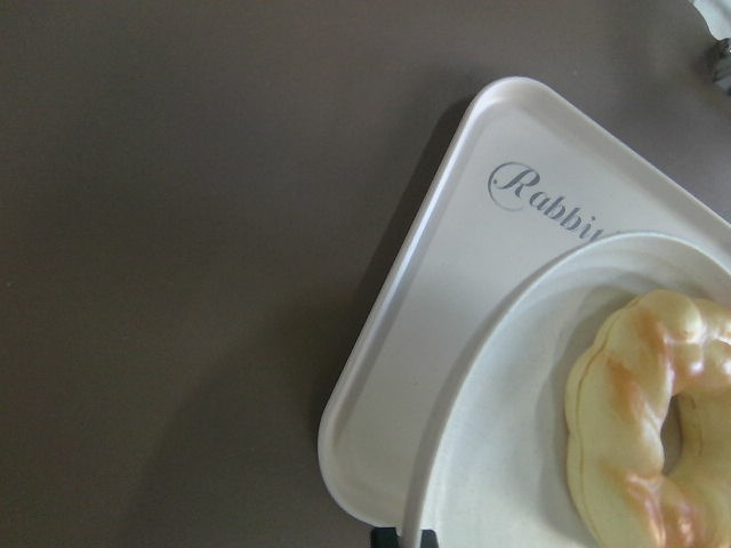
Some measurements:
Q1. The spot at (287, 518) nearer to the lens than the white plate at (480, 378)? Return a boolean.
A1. False

